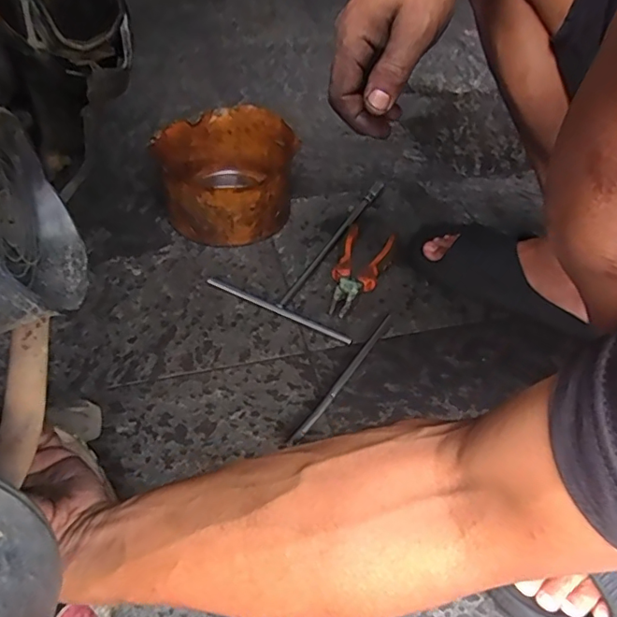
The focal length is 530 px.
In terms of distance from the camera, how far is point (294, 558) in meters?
0.254

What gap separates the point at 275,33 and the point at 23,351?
1.087 m

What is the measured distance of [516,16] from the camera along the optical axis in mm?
452

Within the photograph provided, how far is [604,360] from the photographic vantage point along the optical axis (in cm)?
18.2

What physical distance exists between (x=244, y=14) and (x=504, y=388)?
1132 mm

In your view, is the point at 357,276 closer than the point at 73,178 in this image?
No

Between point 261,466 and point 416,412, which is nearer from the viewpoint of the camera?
point 261,466

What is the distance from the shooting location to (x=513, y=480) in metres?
0.207

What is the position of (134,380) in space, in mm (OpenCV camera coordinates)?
(-184, 76, 557)

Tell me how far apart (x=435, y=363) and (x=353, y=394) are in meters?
0.100

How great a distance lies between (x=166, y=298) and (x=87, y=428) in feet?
0.619

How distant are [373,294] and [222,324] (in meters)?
0.187

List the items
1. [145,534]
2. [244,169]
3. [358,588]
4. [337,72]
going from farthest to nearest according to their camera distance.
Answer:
[244,169] > [337,72] > [145,534] > [358,588]

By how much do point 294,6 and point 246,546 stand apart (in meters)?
1.384

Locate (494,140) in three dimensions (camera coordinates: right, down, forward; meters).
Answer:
(0.314, -0.284, 0.892)

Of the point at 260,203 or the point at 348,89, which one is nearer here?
the point at 348,89

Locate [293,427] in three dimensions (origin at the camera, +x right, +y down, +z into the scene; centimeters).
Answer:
(-1.5, 11.8, 52.1)

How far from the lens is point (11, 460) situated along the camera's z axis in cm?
30.1

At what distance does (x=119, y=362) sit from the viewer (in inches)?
22.51

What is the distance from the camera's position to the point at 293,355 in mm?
585

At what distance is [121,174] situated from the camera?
0.796 meters

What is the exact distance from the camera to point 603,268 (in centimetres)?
19.7

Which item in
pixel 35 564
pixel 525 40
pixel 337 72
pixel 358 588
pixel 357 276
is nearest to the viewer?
pixel 35 564
